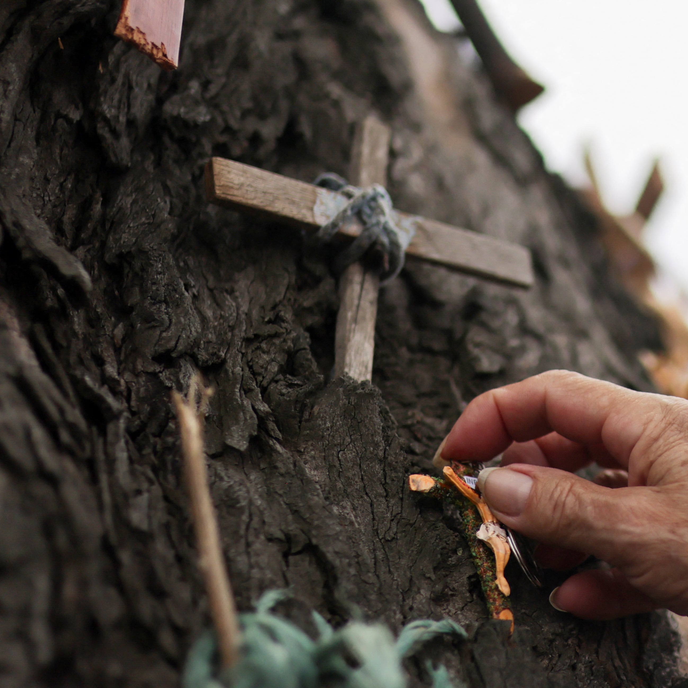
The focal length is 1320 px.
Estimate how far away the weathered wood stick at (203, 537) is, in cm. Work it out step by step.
Endpoints: (192, 374), (227, 669)
True size ≈ 8.0 cm
Apparent size = sqrt((227 - 192)^2 + (669 - 374)^2) = 297 px
Depth = focal length * true size / apparent size = 1320 * 8.0 / 297 = 35.6 cm
